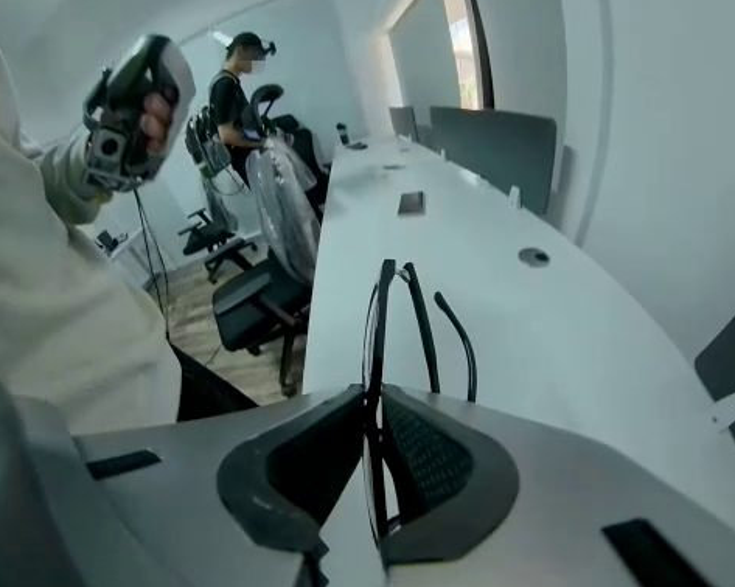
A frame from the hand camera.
- Give me the range from the camera to the white desk @ (571, 340). (in m)
- 0.29 m.
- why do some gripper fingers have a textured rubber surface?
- the texture and rubber add friction, so objects are less likely to slip.
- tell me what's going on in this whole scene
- it's an office-like room with pale walls, a long white work surface and black office chairs, at least one with clear plastic on it. a gripper in the foreground has a pair of dark-framed glasses between its jaws. someone in a dark cap and backpack stands further back, and another person in a light top is close by on the left with a device on their hand.
- Work out how far the white desk @ (571, 340) is from the point at (550, 208). (in m)
- 0.41 m.
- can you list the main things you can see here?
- gripper jaws, glasses, long white desk, office chairs, dark panels, two people
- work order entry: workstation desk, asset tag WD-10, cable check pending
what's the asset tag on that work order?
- the asset tag is WD-10.
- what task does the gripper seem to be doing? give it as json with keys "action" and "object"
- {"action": "grasping", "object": "glasses"}
